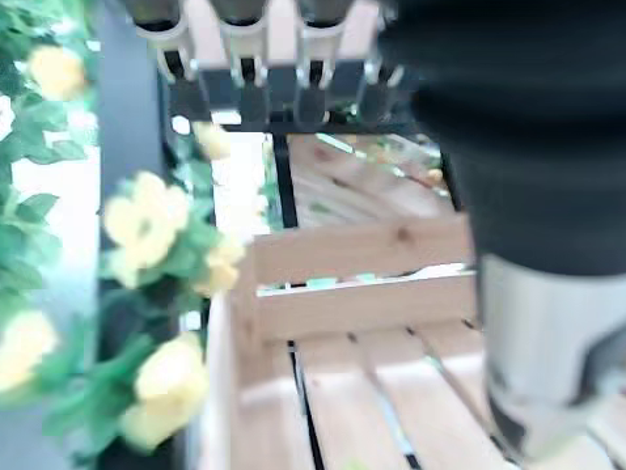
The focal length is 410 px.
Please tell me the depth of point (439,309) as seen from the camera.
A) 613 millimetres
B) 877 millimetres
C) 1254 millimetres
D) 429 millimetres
D
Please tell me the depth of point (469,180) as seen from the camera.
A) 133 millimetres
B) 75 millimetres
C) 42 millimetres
B
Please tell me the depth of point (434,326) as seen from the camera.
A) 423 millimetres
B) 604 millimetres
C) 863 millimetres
A
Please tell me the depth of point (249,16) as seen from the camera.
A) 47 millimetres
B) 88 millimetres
B
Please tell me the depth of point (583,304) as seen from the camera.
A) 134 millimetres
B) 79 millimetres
B
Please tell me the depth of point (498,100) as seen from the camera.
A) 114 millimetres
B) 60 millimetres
B
